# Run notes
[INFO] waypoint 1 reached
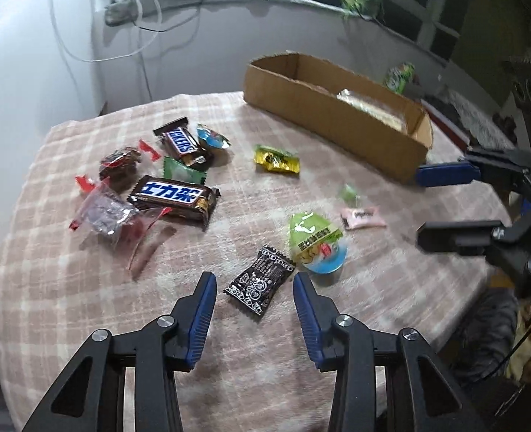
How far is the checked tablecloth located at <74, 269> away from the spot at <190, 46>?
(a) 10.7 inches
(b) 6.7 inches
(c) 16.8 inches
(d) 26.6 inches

d

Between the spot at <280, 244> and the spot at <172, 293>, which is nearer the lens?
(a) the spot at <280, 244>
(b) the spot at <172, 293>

b

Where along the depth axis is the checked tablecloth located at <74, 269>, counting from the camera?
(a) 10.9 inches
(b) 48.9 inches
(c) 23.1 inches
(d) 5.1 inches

d

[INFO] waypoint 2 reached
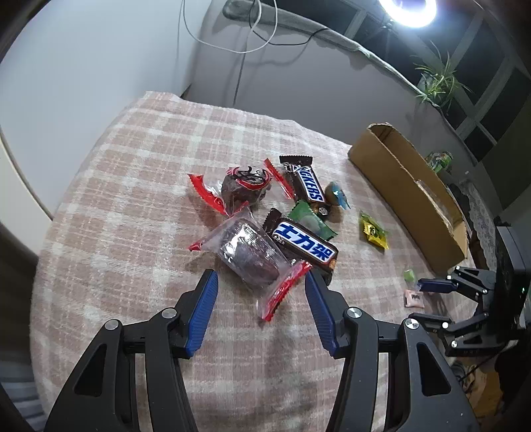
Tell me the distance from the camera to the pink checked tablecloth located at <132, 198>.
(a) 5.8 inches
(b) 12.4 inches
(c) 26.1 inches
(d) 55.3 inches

a

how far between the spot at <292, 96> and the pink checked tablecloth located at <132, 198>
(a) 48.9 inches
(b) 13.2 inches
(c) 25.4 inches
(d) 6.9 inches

c

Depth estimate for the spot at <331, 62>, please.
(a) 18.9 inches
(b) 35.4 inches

a

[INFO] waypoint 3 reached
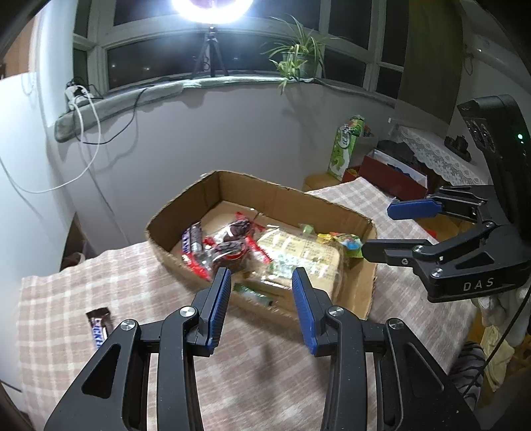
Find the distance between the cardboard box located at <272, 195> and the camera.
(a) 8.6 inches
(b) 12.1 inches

b

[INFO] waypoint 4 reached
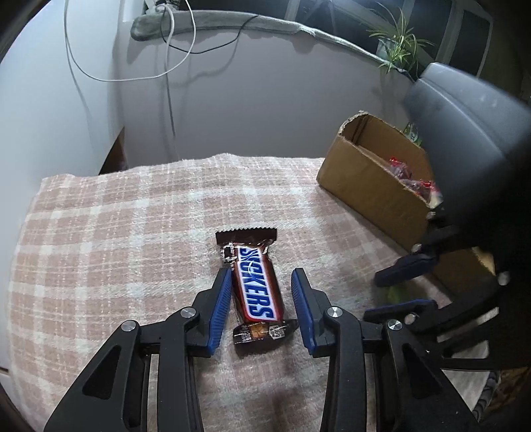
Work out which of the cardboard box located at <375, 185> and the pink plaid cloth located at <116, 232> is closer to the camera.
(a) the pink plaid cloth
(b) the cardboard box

a

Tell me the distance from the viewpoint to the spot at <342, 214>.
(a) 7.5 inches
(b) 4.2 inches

a

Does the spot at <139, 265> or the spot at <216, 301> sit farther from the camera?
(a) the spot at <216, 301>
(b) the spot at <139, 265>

b

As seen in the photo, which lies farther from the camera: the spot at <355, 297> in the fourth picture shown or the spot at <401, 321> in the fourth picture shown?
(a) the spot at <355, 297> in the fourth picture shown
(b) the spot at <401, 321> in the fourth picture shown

a

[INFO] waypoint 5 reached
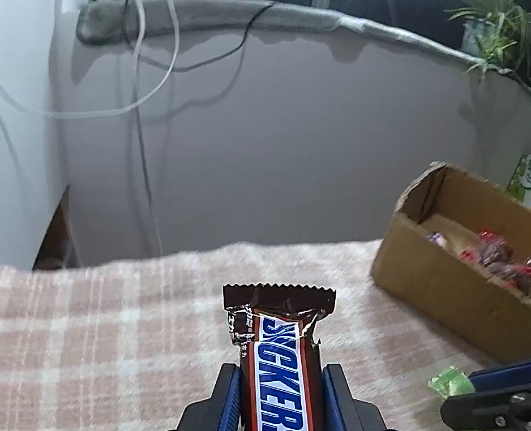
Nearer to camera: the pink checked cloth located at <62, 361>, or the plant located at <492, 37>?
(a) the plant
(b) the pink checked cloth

b

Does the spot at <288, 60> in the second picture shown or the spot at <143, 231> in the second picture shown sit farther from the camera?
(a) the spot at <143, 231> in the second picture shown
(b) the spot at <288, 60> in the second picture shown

b

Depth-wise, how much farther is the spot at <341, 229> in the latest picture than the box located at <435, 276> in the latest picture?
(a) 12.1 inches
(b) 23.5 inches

b

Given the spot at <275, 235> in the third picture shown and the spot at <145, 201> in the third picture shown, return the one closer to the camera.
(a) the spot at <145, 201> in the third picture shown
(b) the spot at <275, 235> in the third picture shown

b

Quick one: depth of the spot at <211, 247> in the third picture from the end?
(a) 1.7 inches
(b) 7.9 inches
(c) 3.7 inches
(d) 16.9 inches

b

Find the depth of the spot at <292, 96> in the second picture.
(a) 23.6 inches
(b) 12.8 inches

a

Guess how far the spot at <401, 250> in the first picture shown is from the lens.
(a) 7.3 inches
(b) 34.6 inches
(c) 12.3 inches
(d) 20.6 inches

a

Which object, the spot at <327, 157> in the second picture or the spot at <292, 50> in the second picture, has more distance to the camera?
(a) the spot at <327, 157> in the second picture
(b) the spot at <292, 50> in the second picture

b

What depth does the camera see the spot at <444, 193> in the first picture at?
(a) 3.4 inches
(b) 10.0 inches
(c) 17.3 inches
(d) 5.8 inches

b

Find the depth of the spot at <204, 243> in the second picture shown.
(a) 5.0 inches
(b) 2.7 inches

a

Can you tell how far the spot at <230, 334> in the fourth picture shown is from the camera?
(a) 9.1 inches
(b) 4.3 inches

b

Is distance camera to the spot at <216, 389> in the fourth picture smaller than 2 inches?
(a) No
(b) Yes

a

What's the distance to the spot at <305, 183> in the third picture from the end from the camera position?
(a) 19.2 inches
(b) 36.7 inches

b

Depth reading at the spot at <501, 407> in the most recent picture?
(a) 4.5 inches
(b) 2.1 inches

a

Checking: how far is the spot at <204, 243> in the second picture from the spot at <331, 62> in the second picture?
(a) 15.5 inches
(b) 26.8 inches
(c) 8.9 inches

b

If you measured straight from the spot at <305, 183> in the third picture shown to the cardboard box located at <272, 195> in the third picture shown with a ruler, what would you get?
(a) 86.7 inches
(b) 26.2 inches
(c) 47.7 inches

b

